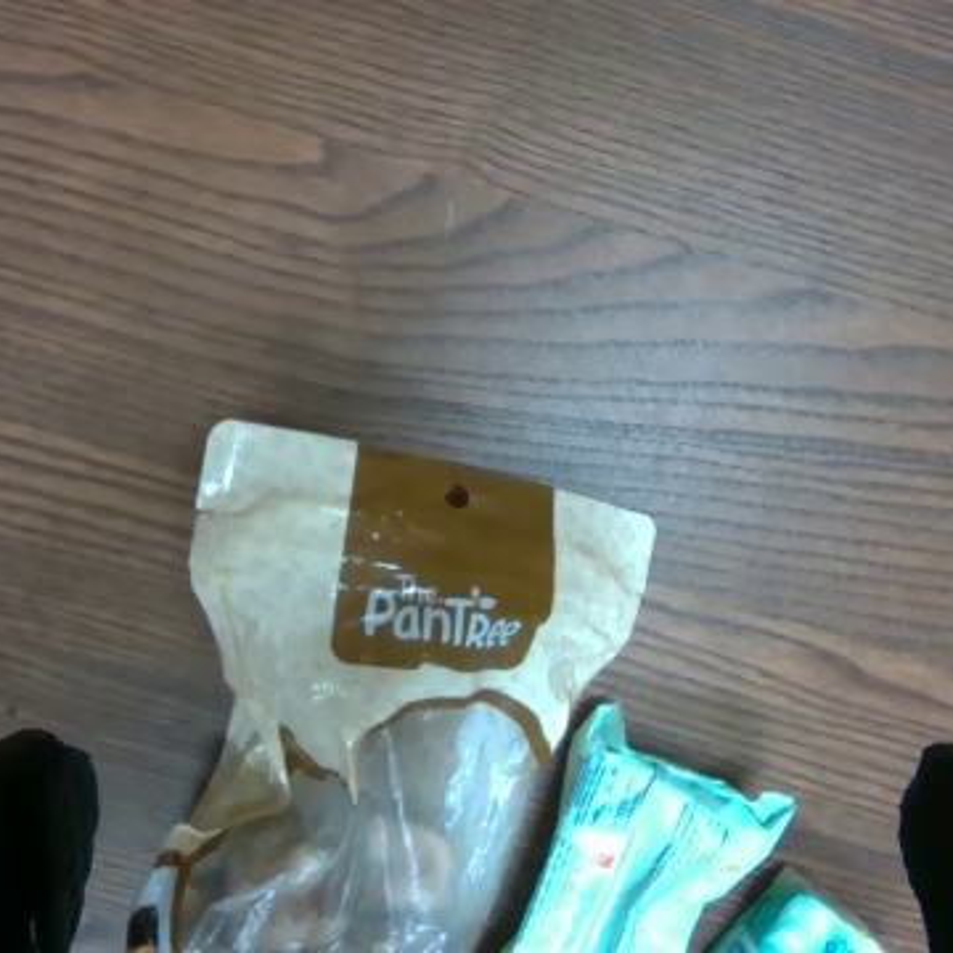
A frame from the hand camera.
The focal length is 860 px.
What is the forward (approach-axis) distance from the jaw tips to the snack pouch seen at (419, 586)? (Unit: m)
0.142 m
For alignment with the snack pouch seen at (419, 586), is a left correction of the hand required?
yes
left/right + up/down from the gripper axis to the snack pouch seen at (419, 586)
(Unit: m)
left 0.020 m; down 0.067 m
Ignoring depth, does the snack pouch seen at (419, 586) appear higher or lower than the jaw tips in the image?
higher
